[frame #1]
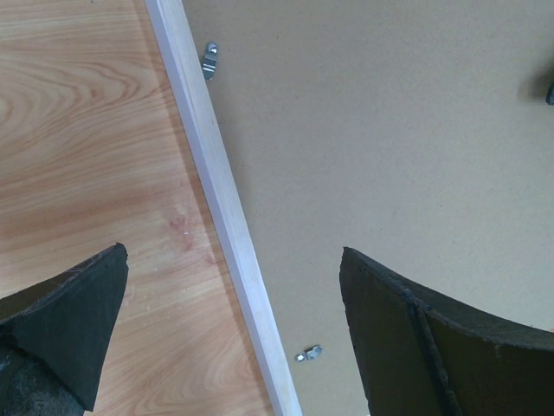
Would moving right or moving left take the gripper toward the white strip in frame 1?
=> left
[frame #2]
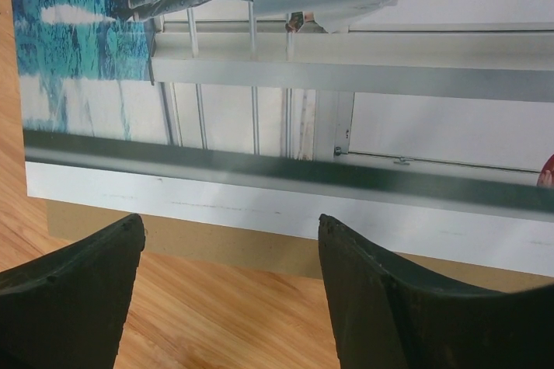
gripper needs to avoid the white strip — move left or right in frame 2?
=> left
